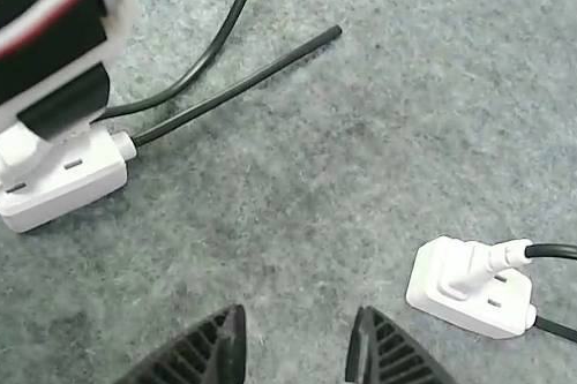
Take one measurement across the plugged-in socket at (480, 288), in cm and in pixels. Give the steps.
Actual span ≈ 5.0 cm
Endpoints: (413, 269), (530, 303)
Span in pixels = √((530 − 413)² + (303 − 269)²) = 122 px
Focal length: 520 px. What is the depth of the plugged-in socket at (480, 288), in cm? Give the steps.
Distance = focal length × actual span / span in pixels = 520 × 5.0 / 122 = 21.3 cm
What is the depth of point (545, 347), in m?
0.24
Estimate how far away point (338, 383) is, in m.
0.21
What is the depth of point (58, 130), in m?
0.13
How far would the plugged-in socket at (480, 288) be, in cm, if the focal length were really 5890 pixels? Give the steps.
Distance = focal length × actual span / span in pixels = 5890 × 5.0 / 122 = 241.4 cm
